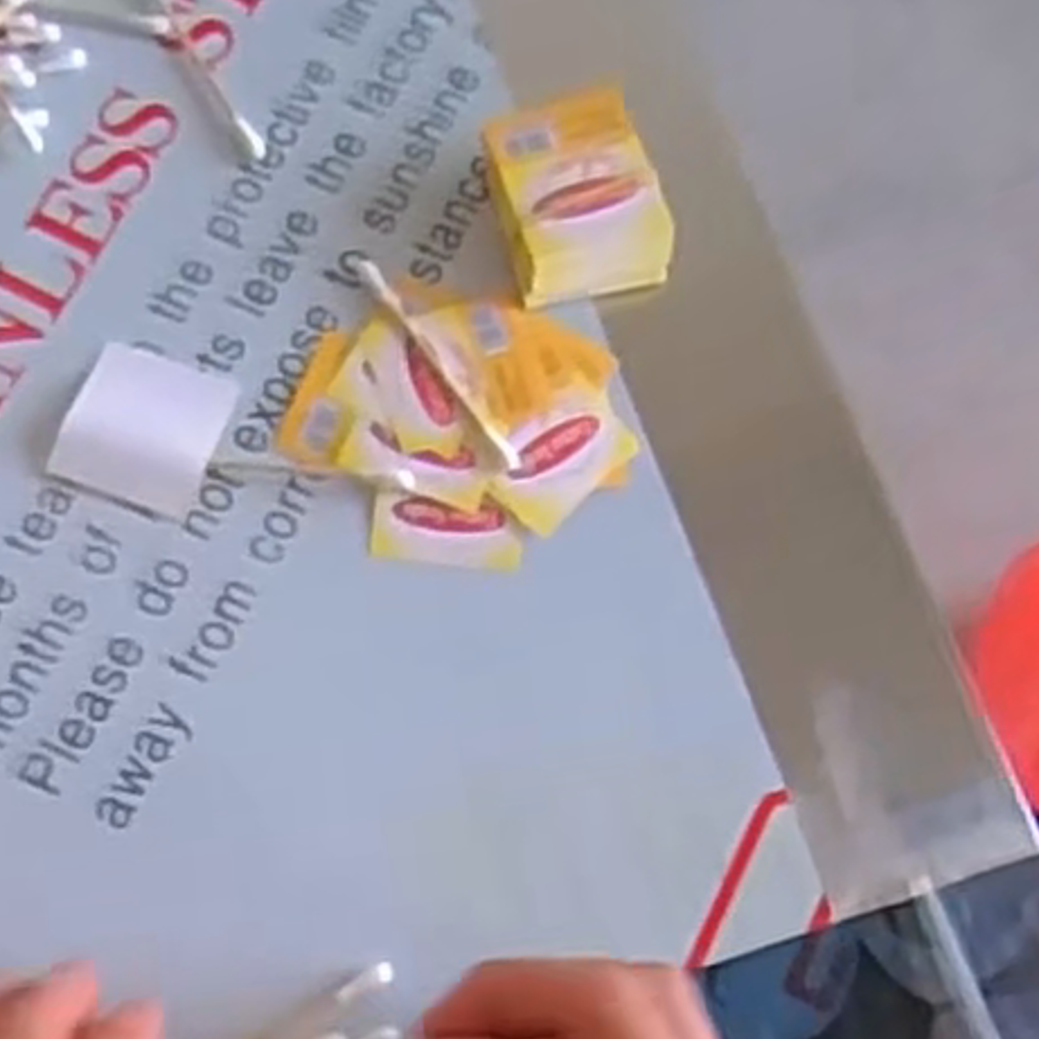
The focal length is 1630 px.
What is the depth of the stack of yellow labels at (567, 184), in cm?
44.5
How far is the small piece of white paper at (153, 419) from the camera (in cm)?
43.3
